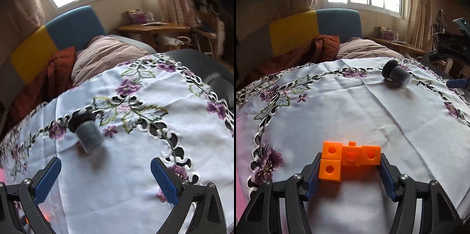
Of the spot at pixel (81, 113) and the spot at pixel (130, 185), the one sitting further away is the spot at pixel (81, 113).
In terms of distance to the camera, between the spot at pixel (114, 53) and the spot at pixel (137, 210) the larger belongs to the spot at pixel (114, 53).
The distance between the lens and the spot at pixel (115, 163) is 6.9 inches.
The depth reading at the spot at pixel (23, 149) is 9.7 inches.
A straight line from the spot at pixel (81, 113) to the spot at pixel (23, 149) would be 10.3 inches long.
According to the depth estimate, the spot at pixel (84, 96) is 11.8 inches from the camera.
